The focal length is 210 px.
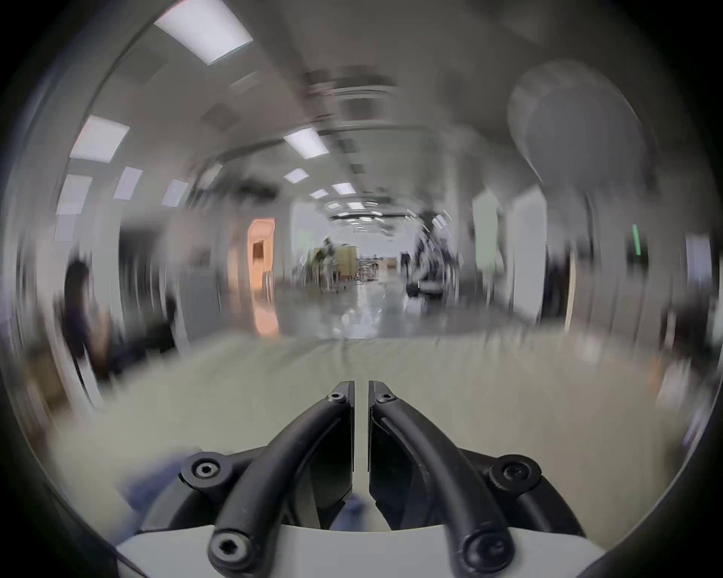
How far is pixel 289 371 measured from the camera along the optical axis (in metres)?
0.70

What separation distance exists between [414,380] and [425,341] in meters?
0.29

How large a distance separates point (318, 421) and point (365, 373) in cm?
63.2

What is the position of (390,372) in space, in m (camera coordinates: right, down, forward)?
(0.092, 0.262, 0.649)

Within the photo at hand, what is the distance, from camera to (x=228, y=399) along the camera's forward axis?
52.4 centimetres

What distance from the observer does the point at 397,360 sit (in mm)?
726

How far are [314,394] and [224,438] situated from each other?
28.3 cm

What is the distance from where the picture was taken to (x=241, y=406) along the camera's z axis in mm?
498

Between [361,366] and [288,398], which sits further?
[361,366]

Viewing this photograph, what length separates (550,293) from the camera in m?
2.03

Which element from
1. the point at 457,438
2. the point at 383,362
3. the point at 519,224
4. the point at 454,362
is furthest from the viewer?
the point at 519,224

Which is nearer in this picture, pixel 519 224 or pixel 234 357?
pixel 234 357

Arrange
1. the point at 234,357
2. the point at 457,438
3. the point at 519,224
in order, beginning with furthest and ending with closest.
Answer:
the point at 519,224
the point at 234,357
the point at 457,438

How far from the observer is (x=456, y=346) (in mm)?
771

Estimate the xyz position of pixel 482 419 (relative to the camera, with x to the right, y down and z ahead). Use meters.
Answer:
(0.266, 0.285, 0.368)

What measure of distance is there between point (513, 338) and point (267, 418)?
0.92 metres

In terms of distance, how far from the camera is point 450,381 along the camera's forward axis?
546mm

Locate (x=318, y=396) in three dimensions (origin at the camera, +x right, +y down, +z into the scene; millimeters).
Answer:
(-122, 300, 551)

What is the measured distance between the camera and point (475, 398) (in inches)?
17.55

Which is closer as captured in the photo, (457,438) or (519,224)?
(457,438)

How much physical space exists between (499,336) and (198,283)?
2.71 meters

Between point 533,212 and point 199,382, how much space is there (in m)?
3.69

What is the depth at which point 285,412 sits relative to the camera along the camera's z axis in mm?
480
